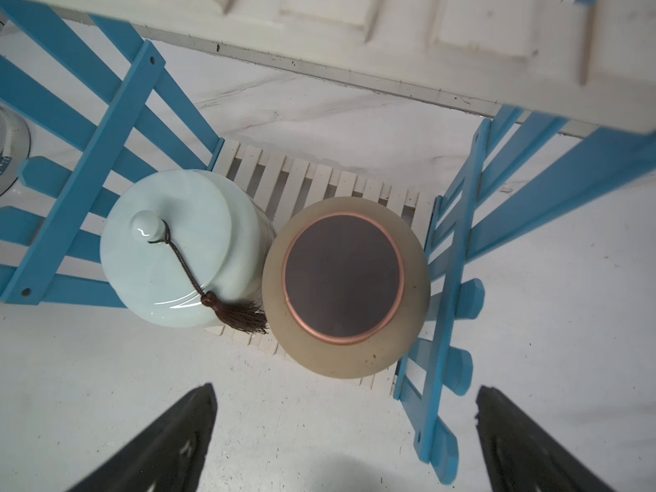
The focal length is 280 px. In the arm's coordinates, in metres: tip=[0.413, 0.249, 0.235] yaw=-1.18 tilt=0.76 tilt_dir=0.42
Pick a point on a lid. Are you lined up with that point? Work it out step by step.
Lid: pixel (176, 197)
Spot straight below the gripper: (349, 373)
Gap right in the image ≈ -0.129 m
Gap up in the image ≈ 0.110 m
Image right, in the arm's axes = (cos(yaw), sin(yaw)) = (cos(-1.18), sin(-1.18)) = (0.381, -0.925)
Image up, in the arm's axes = (-sin(yaw), cos(yaw)) = (0.925, 0.381)
Move = gap right × image right + gap up × image up = -0.129 × (0.381, -0.925) + 0.110 × (0.925, 0.381) = (0.053, 0.161) m
New position = tip + move = (0.413, 0.249) + (0.053, 0.161) = (0.466, 0.410) m
Distance to move = √(0.053² + 0.161²) = 0.169 m
Lined up (within 0.02 m)? 0.169 ≥ 0.02, so no
